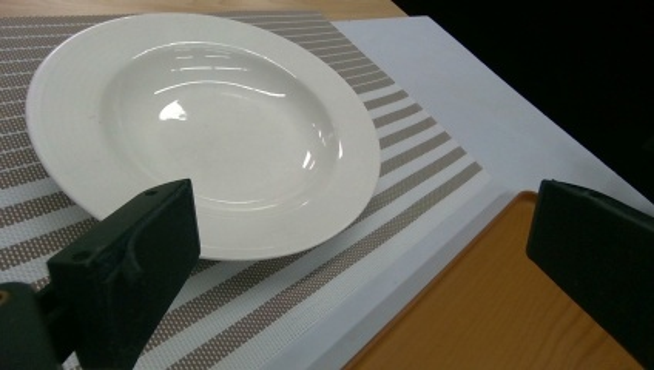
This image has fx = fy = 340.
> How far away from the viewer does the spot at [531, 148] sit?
About 419 mm.
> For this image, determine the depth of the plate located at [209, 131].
About 240 mm.
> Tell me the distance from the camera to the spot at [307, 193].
About 223 mm.
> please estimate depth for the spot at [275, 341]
About 178 mm.
